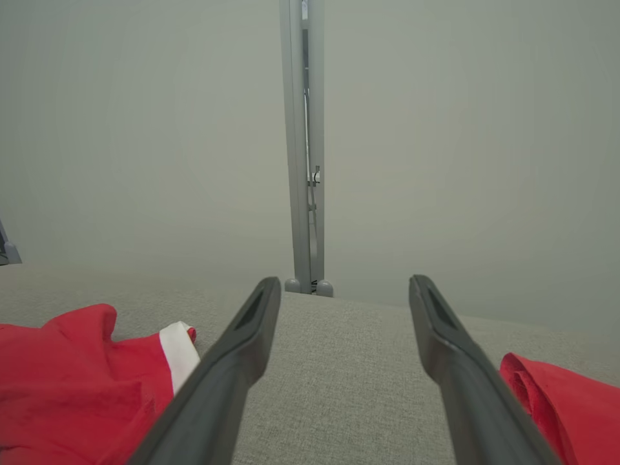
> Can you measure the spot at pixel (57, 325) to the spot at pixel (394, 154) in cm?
54.2 cm
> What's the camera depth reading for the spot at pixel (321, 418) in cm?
23.0 cm
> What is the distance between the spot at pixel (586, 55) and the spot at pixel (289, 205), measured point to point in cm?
56.8 cm
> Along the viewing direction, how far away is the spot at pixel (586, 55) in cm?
45.8 cm
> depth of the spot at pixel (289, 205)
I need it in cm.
69.4 cm
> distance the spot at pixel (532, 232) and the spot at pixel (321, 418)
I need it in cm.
53.8 cm
